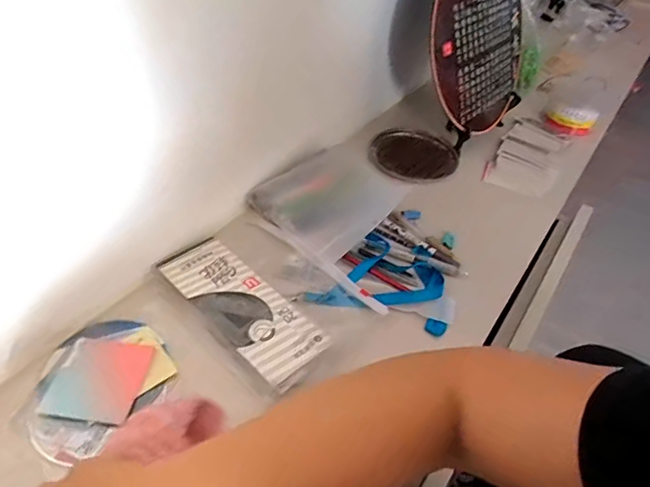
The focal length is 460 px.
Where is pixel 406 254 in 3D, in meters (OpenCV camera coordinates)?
(0.104, 0.015, 0.589)

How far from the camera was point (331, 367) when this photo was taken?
0.458 meters

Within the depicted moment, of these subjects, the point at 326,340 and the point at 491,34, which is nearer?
the point at 326,340

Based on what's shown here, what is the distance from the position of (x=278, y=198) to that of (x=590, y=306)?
0.999m

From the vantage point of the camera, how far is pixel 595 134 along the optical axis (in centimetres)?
80.0

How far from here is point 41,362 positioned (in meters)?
0.456

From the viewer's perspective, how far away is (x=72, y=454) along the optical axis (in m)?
0.392

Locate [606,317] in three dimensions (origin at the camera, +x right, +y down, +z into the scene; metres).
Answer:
(0.731, 0.192, 1.201)

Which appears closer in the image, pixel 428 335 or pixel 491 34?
pixel 428 335

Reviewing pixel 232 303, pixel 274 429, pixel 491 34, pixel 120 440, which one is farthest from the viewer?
pixel 491 34

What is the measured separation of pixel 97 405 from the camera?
0.421m

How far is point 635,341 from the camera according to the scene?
1.190 m

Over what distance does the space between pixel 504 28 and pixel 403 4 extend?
10.27 inches

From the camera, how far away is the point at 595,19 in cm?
80.9

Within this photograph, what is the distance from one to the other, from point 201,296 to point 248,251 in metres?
0.102

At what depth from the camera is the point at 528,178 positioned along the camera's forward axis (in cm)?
71.7

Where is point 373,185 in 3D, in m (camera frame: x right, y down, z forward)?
(0.070, -0.084, 0.669)

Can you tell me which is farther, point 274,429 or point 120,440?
point 120,440

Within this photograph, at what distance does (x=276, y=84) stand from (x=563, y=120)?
0.479 meters

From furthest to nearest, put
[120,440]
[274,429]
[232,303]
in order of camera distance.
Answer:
[232,303], [120,440], [274,429]

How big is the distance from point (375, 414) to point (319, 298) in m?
0.243

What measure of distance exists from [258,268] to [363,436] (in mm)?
305

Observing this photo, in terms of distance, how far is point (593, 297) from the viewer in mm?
1209
